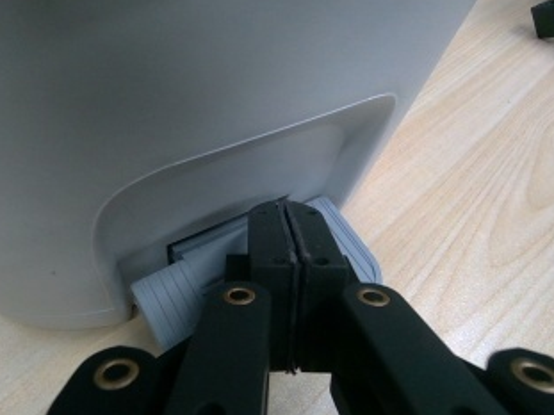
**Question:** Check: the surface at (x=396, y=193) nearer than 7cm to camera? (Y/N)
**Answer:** N.

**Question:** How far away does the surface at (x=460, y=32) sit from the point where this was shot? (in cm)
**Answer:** About 26.5cm from the camera.

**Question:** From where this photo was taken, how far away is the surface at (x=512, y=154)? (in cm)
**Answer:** That's 19.9cm.

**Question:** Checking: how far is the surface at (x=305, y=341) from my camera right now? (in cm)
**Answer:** 8.0cm from the camera.

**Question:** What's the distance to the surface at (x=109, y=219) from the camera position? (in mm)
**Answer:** Around 70mm.

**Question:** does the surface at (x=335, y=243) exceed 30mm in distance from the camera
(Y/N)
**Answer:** Y.

